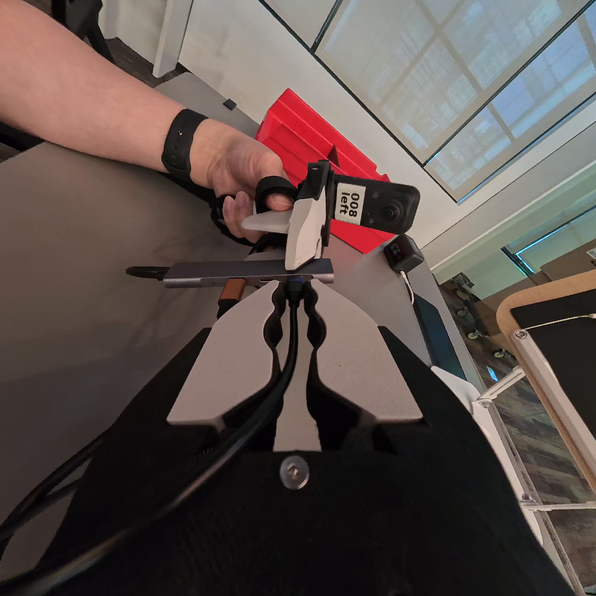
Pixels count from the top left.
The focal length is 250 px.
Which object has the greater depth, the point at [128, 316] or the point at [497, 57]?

the point at [497, 57]

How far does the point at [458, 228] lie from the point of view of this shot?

~3138 millimeters

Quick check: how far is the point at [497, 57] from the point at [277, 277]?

~3305 millimeters

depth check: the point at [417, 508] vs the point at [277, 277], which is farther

the point at [277, 277]

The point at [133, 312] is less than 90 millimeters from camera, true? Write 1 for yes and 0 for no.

0

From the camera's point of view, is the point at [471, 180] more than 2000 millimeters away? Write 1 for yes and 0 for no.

1

